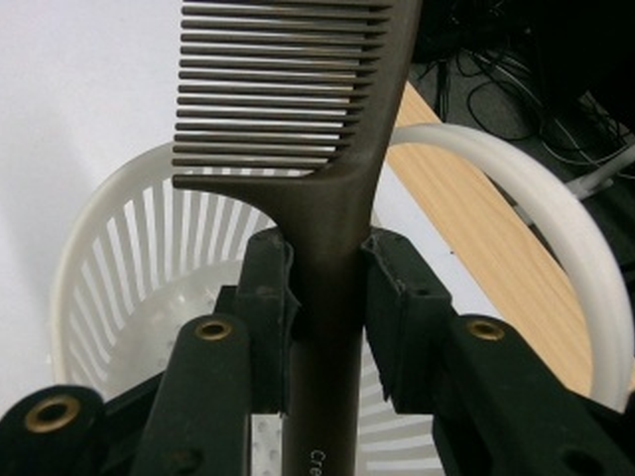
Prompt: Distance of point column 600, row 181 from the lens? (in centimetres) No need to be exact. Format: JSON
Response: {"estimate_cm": 136}

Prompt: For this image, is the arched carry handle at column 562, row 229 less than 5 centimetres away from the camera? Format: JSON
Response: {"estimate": false}

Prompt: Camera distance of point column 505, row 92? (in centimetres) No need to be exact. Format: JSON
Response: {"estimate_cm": 154}

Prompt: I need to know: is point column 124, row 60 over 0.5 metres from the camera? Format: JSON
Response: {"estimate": false}

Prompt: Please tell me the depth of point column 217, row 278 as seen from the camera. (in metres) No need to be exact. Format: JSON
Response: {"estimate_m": 0.19}

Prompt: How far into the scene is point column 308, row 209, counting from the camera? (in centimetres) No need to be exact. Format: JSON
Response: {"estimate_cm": 8}

